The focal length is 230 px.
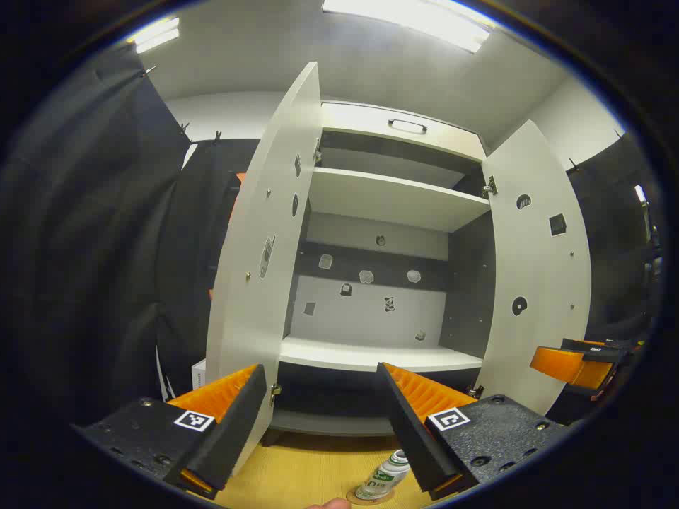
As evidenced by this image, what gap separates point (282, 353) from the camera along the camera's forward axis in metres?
0.409

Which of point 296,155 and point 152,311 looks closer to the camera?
point 296,155

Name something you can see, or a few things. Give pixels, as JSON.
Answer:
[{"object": "bottle", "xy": [384, 479]}, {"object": "wooden floor", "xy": [296, 474]}, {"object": "cabinet", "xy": [381, 358]}]

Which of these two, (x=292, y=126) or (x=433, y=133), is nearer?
(x=292, y=126)

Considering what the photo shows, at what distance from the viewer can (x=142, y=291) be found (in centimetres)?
62.7

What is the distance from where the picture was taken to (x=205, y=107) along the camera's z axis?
126.0 centimetres

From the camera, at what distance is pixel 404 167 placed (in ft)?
2.203

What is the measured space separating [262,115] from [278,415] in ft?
6.025

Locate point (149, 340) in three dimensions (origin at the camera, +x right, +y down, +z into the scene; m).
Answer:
(-0.751, 0.392, 0.601)

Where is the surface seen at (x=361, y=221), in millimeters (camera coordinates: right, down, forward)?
(75, -129, 770)

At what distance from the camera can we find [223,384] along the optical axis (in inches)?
3.95

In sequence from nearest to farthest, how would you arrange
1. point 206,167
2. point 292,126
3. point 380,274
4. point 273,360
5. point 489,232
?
point 292,126 → point 273,360 → point 489,232 → point 380,274 → point 206,167

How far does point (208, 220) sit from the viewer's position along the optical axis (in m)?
0.934

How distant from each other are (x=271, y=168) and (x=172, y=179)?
106.6 cm

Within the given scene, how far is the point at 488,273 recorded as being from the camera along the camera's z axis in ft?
1.665

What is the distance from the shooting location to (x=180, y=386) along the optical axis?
644 mm

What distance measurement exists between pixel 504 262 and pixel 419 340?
41.8 cm

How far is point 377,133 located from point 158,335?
45.64 inches
